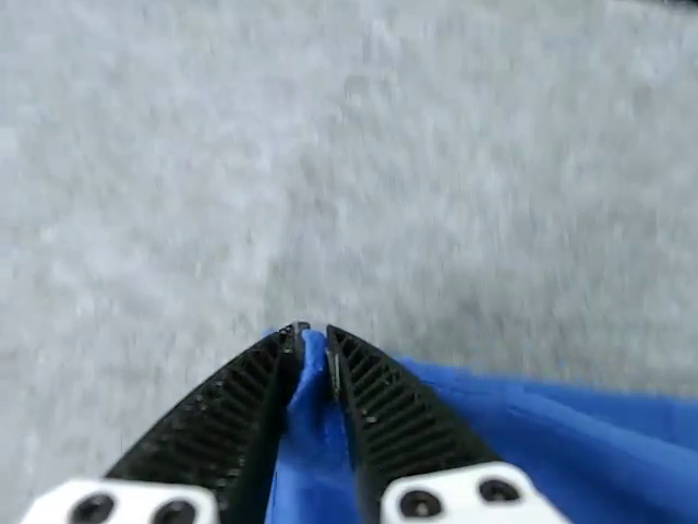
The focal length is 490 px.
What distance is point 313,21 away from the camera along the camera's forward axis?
25.0 centimetres

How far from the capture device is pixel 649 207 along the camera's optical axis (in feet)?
0.746

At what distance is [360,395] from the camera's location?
0.326ft

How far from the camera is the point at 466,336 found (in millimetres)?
216

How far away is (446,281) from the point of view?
0.222 metres

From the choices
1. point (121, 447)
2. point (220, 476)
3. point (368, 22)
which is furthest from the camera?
point (368, 22)

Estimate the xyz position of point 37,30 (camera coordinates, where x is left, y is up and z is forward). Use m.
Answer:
(0.152, 0.115, 0.252)

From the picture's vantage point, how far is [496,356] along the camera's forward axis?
21.4 centimetres

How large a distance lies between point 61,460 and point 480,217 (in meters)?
0.207

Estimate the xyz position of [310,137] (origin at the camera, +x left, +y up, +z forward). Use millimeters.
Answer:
(13, 57, 239)

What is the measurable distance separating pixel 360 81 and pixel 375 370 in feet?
0.576

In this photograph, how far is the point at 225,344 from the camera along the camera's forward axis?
0.701 feet

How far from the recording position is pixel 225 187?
23.3 cm

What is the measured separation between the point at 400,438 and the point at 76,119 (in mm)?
228

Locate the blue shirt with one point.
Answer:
(512,420)

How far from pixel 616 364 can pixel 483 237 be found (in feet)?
0.252

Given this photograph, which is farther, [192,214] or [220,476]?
[192,214]
